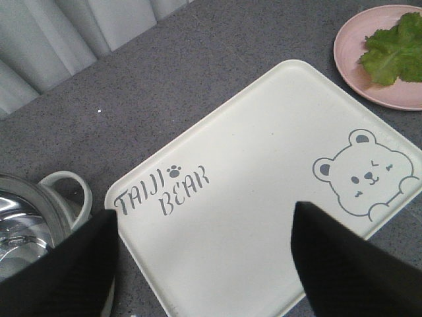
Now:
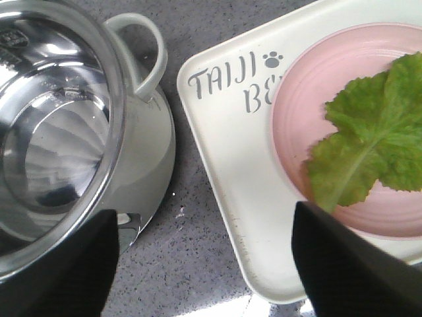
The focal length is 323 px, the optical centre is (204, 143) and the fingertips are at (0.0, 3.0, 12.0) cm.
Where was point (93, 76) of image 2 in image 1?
[32, 220]
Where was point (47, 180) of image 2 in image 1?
out of view
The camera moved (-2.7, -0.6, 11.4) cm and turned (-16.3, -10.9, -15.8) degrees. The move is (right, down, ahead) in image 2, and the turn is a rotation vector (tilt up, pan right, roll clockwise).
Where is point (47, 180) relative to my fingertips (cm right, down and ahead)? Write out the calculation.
Same point in image 1: out of view, so can't triangulate
Estimated depth ≈ 32.7 cm
Right of the camera = (x - centre x) · depth / focal length = (47 - 204) · 32.7 / 323 = -15.9 cm
Down from the camera = (y - centre y) · depth / focal length = (180 - 143) · 32.7 / 323 = 3.7 cm
From the fingertips = (right, down, depth) - fingertips = (-15.9, 3.7, 32.7) - (0.0, 3.0, 12.0) = (-15.9, 0.7, 20.7) cm
Would the fingertips close on that exact spot? no
